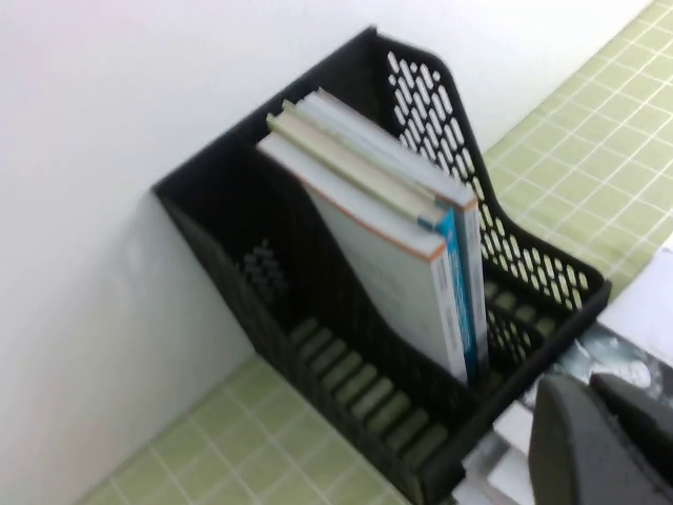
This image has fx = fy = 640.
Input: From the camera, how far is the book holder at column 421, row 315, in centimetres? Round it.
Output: 51
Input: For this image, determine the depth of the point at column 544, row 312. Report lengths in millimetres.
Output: 659
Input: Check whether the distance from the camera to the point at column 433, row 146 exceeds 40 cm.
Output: Yes
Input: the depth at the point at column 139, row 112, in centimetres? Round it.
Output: 48
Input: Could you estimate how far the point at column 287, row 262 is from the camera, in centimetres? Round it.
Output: 66
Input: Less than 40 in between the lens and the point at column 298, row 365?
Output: Yes
